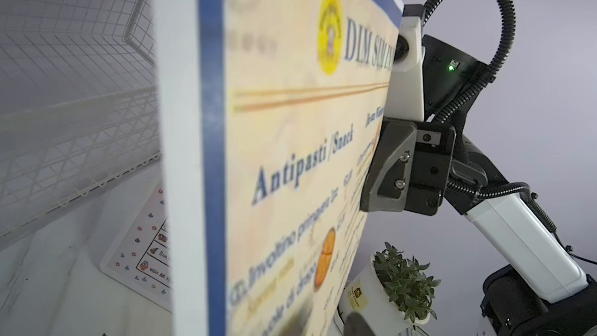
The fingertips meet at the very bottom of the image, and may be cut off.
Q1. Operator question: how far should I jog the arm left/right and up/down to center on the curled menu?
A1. left by 0.0 inches; up by 3.4 inches

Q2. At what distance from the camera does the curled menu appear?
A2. around 1.9 inches

